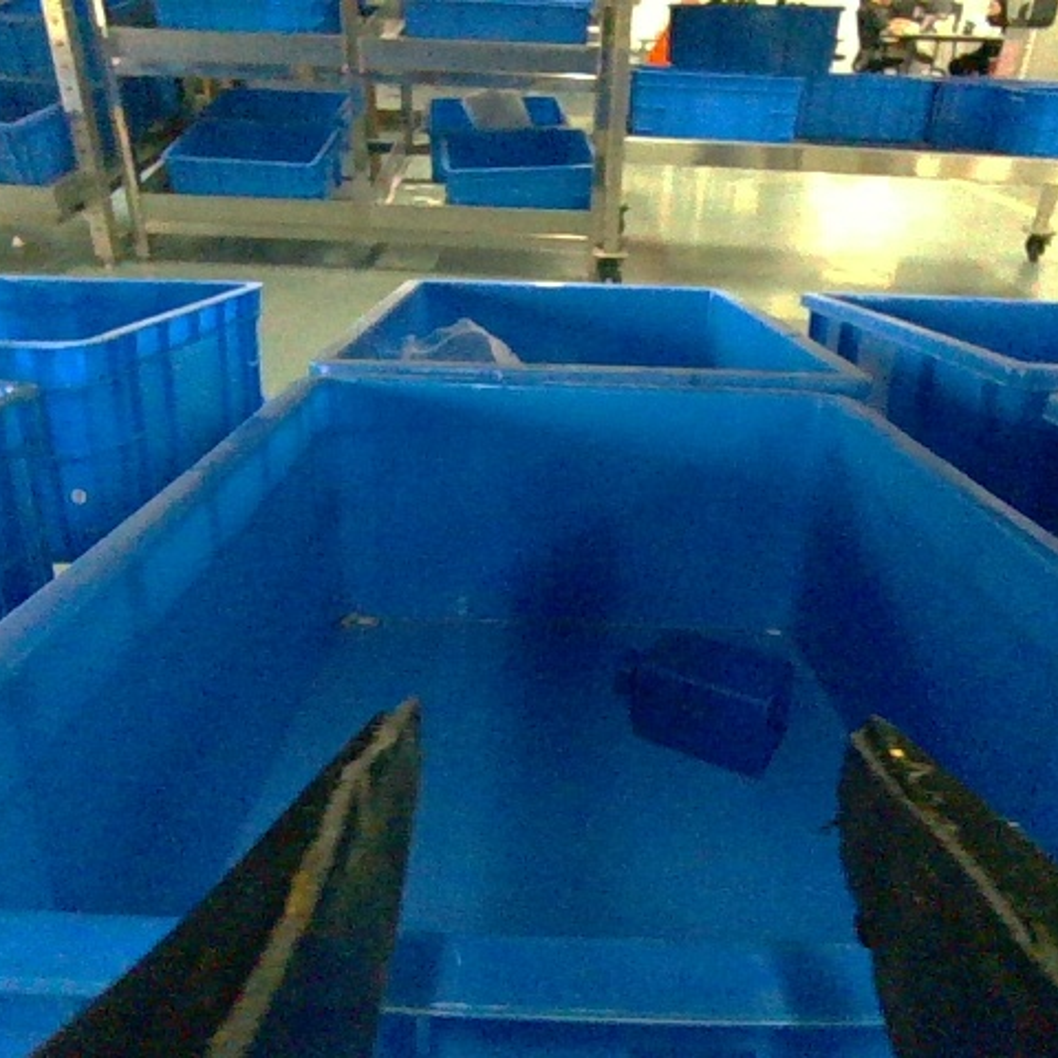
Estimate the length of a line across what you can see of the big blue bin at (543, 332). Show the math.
Real span ≈ 34.4 cm
Opposite edges: (357, 325), (813, 343)
Span in the image = √((813 − 357)² + (343 − 325)²) = 456 px
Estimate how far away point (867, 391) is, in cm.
54.8
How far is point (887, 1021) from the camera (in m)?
0.088
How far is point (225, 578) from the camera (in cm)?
35.5
